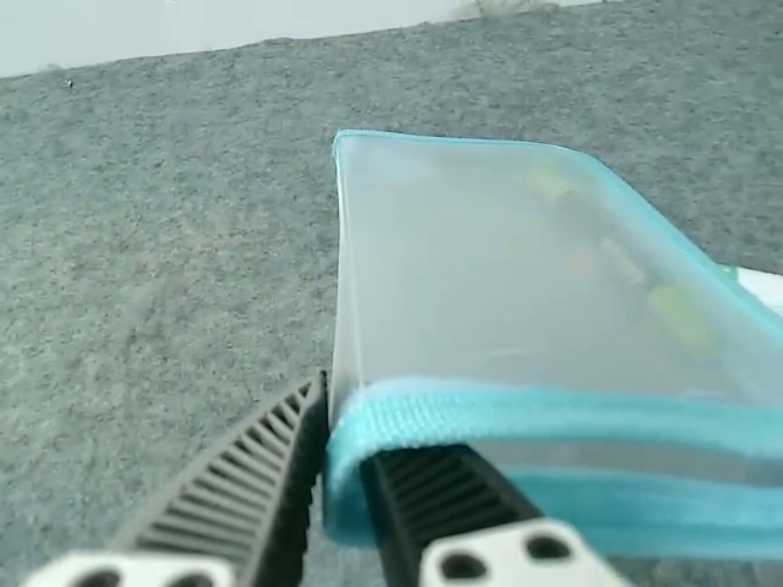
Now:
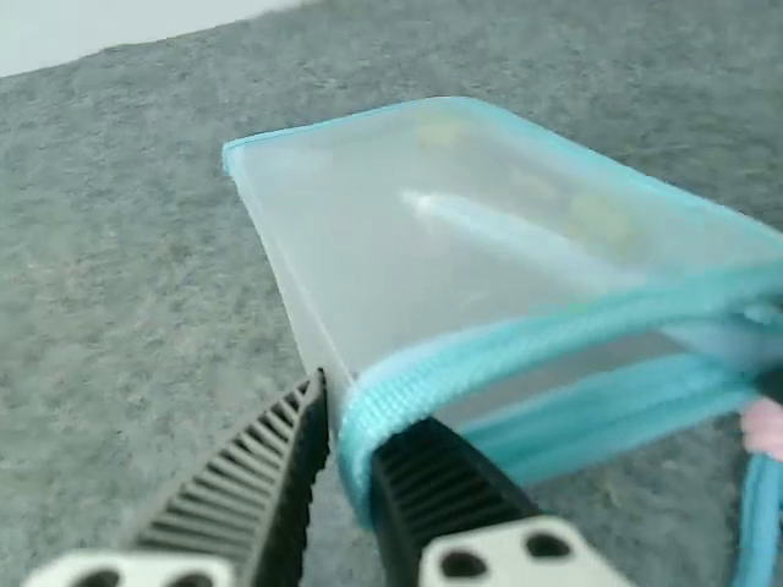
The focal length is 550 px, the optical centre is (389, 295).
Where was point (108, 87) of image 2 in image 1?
[268, 76]
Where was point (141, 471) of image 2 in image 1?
hidden
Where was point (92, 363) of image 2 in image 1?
[239, 335]
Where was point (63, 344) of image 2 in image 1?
[213, 312]
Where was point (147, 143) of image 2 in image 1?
[302, 135]
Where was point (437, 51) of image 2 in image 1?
[594, 83]
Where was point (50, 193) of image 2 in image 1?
[210, 169]
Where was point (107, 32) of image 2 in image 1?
[273, 24]
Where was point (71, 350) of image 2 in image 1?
[221, 319]
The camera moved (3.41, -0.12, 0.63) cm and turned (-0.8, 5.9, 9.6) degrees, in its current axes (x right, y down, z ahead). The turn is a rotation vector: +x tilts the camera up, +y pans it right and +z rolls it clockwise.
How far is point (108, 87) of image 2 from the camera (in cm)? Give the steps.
Same point in image 1: (268, 76)
Lens distortion: small
With the camera's turn undone = (268, 76) rotated by (0.8, -5.9, -9.6) degrees = (169, 89)
Disparity in x = 169 - 108 = 61 px
Pixels from centre = 169 - 389 = -220 px
Depth = (focal length * move right - pixels from centre * move ahead) / disparity = (550 * 3.41 - (-220) * 0.63) / 61 = (1875.5 - (-138.6)) / 61 = 2014.1 / 61 = 33.0 cm
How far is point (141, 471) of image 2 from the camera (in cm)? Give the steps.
Same point in image 1: hidden, so can't triangulate
Depth ~ 19.2 cm
